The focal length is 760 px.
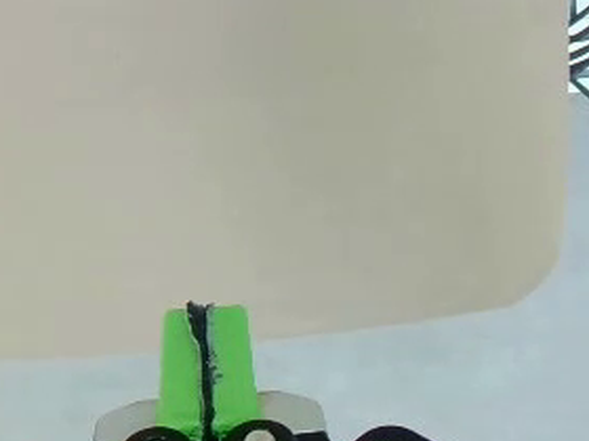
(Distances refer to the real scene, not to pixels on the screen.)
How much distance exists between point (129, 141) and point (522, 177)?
0.753ft

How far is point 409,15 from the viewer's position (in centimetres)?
38.4

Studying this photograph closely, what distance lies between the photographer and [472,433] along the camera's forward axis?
1.540 meters

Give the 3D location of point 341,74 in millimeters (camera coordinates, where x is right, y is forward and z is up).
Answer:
(26, 400, 77)

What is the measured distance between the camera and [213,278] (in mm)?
466

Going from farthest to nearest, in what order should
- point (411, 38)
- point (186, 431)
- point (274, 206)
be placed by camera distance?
point (274, 206), point (411, 38), point (186, 431)

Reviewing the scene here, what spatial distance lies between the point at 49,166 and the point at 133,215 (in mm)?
57

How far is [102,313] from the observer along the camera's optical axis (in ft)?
1.573

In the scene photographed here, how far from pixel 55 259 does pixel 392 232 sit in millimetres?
206

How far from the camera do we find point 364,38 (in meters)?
0.390

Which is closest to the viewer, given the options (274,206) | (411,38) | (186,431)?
(186,431)

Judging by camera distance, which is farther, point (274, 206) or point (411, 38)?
point (274, 206)

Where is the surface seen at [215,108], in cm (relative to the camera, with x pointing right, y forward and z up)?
(-4.2, 40.7, 6.1)

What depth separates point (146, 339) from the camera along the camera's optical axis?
0.491 metres

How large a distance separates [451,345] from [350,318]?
96.0 cm

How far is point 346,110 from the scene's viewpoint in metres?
0.411

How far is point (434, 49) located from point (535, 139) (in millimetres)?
85

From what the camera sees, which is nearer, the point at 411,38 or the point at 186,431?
the point at 186,431

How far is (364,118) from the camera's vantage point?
0.414 metres

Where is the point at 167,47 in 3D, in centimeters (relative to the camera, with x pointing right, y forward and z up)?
(-6.6, 38.7, 9.1)

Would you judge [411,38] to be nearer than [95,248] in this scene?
Yes

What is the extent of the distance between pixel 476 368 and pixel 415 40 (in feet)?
3.762

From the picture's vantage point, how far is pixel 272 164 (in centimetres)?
42.7
